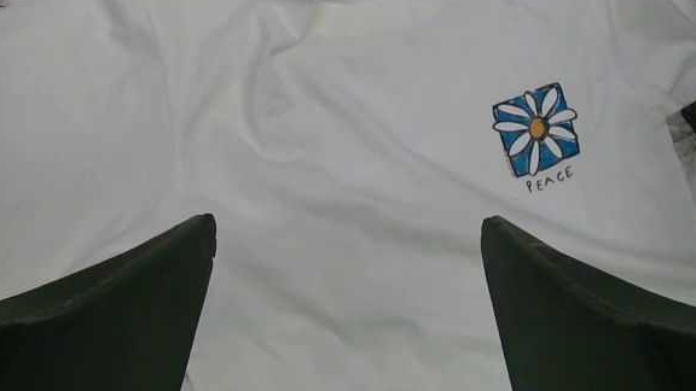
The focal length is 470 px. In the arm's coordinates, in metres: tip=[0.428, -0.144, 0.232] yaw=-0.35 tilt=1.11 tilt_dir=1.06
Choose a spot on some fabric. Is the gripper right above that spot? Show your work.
Fabric: at (352, 118)
Going straight down, the gripper lands at: (274, 249)
Error right in the picture ≈ 0.057 m
Error up in the picture ≈ 0.102 m
Picture right, in the arm's axes = (cos(yaw), sin(yaw)) = (cos(-0.35), sin(-0.35)) = (0.939, -0.343)
Picture up, in the arm's axes = (-sin(yaw), cos(yaw)) = (0.343, 0.939)
Move = error right × picture right + error up × picture up = 0.057 × (0.939, -0.343) + 0.102 × (0.343, 0.939) = (0.089, 0.076) m
New position = tip + move = (0.428, -0.144) + (0.089, 0.076) = (0.517, -0.068) m
Distance to move = √(0.089² + 0.076²) = 0.117 m
Lined up (within 0.02 m)? 0.117 ≥ 0.02, so no
